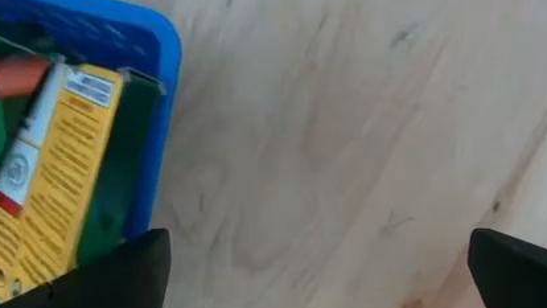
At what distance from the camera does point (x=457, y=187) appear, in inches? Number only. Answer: 6.6
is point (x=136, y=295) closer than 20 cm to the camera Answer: yes
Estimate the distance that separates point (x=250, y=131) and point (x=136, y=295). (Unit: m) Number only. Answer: 0.087
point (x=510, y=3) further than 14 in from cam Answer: no
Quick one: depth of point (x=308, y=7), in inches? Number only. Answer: 6.0
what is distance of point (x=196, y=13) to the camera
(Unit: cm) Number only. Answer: 15.4
